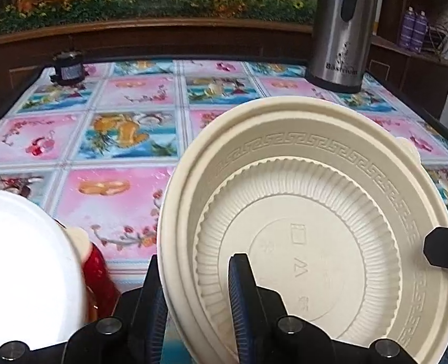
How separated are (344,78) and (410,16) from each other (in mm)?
1117

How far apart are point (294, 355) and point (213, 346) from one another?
34mm

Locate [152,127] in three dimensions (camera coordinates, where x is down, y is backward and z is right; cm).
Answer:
(-7.5, -43.2, -9.8)

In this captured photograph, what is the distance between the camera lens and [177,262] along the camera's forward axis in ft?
0.332

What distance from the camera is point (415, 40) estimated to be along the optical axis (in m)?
1.292

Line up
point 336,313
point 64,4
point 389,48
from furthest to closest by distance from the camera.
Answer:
point 389,48 → point 64,4 → point 336,313

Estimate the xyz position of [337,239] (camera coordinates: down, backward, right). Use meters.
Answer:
(0.032, -0.170, 0.063)

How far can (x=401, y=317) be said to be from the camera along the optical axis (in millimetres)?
137

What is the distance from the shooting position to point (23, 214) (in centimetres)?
15.0

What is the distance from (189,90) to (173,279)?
19.40 inches

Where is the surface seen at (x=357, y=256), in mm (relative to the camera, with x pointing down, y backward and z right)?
(41, -168, 76)

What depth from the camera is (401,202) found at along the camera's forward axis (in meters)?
0.162

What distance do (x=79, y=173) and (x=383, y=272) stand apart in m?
0.314

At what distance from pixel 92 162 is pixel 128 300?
298mm

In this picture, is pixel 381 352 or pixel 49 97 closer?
pixel 381 352

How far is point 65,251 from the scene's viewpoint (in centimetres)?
13.7

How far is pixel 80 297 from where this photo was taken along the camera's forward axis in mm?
122

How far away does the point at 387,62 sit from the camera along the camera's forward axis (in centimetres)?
137.6

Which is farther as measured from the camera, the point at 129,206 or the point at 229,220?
the point at 129,206

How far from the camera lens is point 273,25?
1.292m

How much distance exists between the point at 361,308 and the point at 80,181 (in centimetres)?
29.7

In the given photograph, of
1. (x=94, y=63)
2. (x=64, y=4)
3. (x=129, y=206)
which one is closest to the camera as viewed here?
(x=129, y=206)

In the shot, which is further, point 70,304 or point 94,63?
point 94,63
